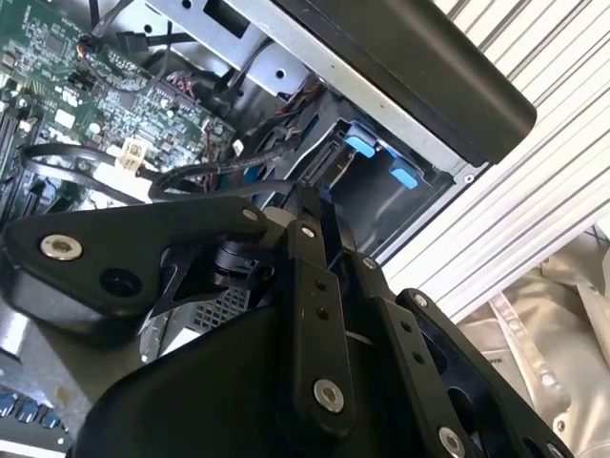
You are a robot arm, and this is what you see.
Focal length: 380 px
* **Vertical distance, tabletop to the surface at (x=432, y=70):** 16.5 cm.
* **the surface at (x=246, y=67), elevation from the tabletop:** 9.5 cm.
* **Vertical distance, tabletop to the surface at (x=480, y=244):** 0.0 cm.
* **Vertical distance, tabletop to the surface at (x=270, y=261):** 24.5 cm.
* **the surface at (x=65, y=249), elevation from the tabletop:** 27.3 cm.
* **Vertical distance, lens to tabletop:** 32.8 cm.
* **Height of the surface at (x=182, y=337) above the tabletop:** 15.8 cm.
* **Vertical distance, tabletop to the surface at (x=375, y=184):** 9.5 cm.
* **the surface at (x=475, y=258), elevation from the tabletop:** 0.0 cm.
